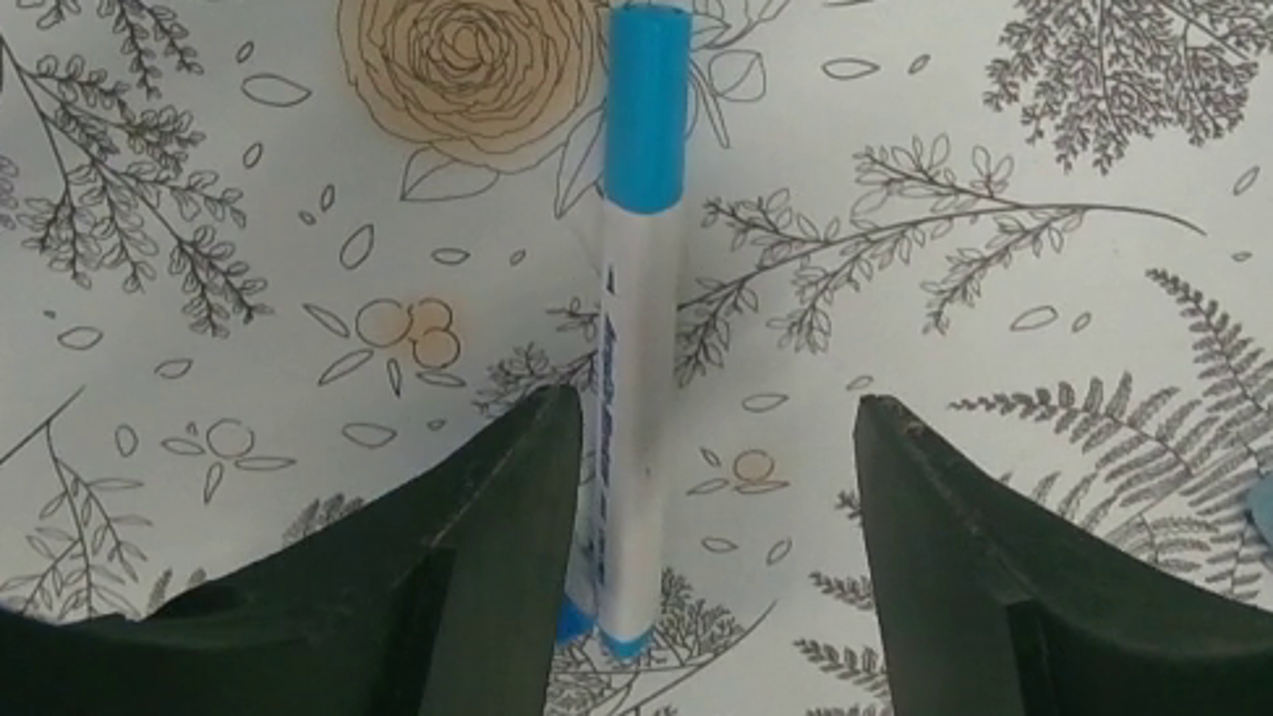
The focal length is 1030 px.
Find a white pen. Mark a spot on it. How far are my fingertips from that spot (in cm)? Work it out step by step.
Where the fingertips would meet: pixel (715, 413), depth ≈ 14.9 cm
White pen: pixel (649, 32), depth ≈ 15.0 cm
Ahead = object depth − fingertip depth = 15.0 − 14.9 = 0.1 cm
Right of the fingertips ≈ -1.0 cm
Down from the fingertips ≈ -5.5 cm
Distance = √(ahead² + right² + down²) = √(0.1² + (-1.0)² + (-5.5)²) = 5.6 cm
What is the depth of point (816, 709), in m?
0.224
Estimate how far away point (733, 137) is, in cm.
16.7
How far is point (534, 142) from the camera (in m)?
0.164
